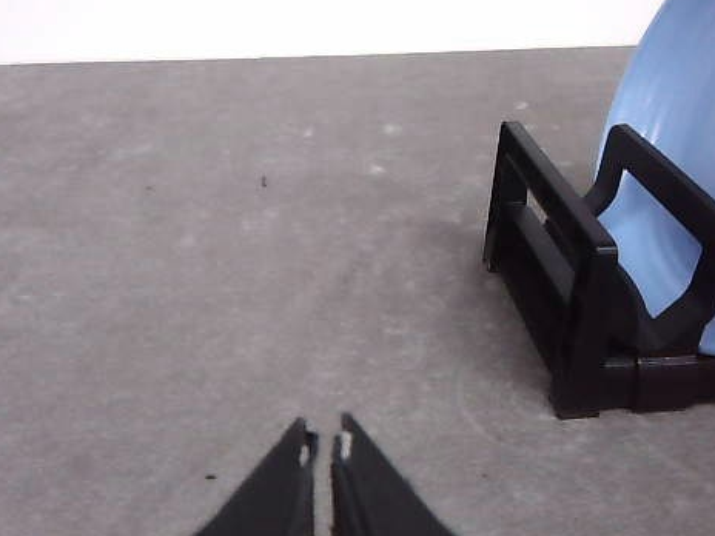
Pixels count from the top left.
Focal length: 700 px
Input: Could you check which is nearer to the camera, the bare grey table @ (120,302) or the spot at pixel (110,120)?
Output: the bare grey table @ (120,302)
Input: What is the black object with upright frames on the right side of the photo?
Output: It appears to be a rack or stand.
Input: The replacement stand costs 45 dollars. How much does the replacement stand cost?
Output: 45 dollars
Input: need distance the spot at pixel (555,125) to the spot at pixel (20,133)
No need to be exact.
Output: 42 centimetres
Input: Of the two, the black rack @ (581,288) and the spot at pixel (170,167), which one is farther back?
Output: the spot at pixel (170,167)
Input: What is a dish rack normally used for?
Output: It is used to hold dishes upright, often while they dry.
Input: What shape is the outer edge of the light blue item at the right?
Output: Curved, like part of a circle
Input: what's the real distance the black rack @ (581,288) to the bare grey table @ (120,302)
No need to be exact.
Output: 22 centimetres
